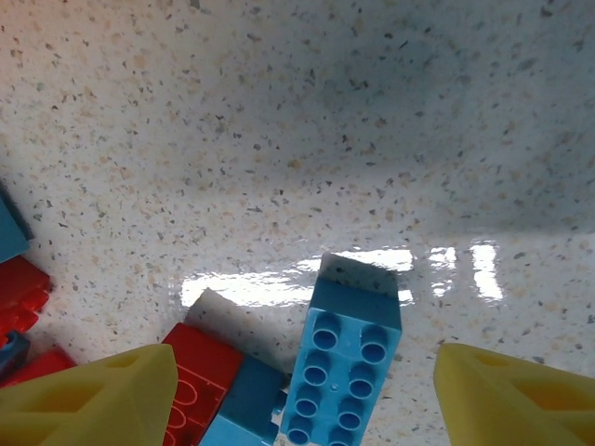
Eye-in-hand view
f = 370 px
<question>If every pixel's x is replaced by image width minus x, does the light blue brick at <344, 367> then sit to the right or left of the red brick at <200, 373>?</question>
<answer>Left</answer>
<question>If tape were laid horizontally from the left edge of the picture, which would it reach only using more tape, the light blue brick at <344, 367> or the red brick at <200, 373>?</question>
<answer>The light blue brick</answer>
